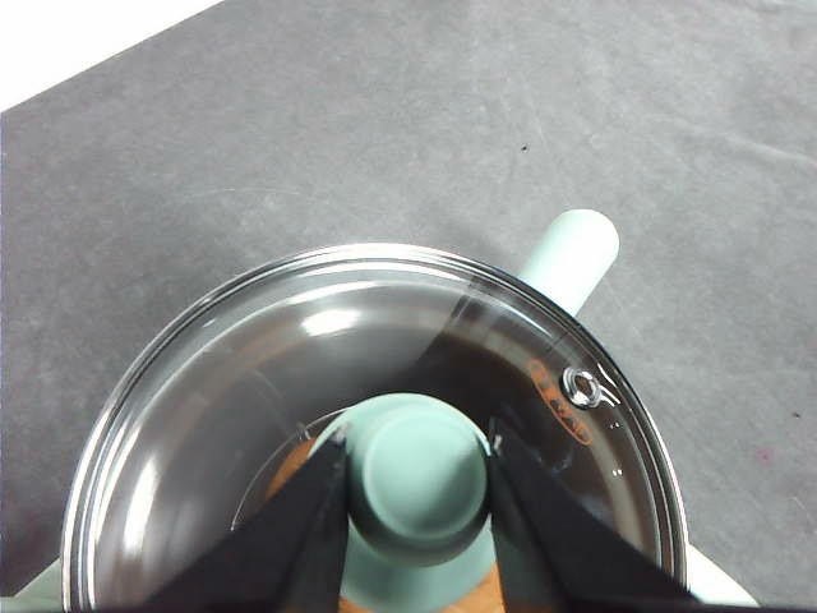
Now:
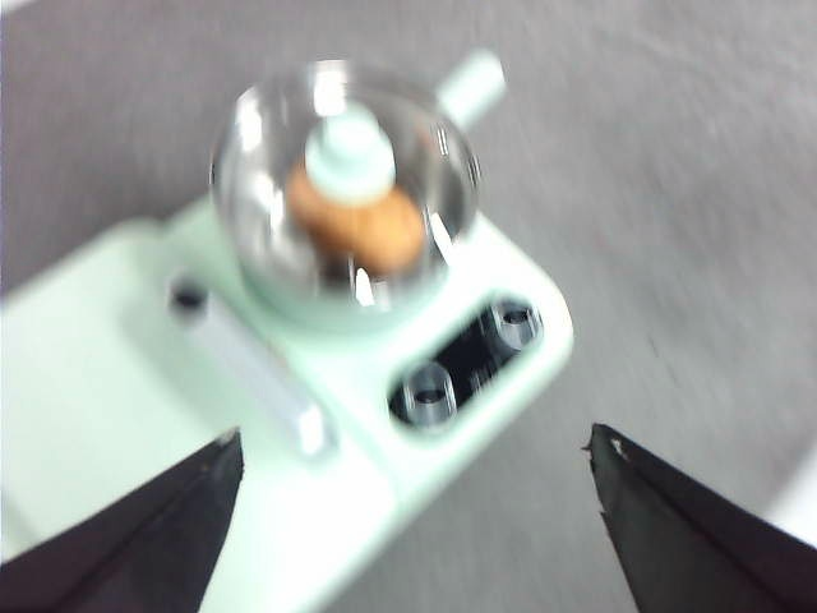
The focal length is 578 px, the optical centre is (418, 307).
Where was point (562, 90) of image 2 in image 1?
[653, 221]
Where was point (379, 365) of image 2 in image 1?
out of view
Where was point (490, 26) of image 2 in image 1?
[541, 141]
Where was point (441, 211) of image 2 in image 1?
hidden
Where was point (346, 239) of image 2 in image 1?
out of view
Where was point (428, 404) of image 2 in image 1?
out of view
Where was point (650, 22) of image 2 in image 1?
[749, 122]
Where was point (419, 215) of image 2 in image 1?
hidden
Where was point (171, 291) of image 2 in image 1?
out of view
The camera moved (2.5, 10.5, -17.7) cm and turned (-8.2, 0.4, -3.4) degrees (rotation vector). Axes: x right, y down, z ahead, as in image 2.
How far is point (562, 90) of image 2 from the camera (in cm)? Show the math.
Match in image 1: (653, 221)
Lens distortion: small
Corrected for the turn = (653, 221) rotated by (8.2, -0.4, 3.4) degrees = (663, 149)
Parallax in x = 663 - 562 = 101 px
Pixels from centre = 663 - 418 = 245 px
Depth = (focal length × move right - pixels from centre × move ahead) / parallax = (578 × 2.5 - 245 × (-17.7)) / 101 = (1445 - (-4336.5)) / 101 = 5781.5 / 101 = 57.2 cm
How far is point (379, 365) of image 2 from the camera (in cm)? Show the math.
Match in image 1: out of view, so can't triangulate
Estimated depth ≈ 38.9 cm
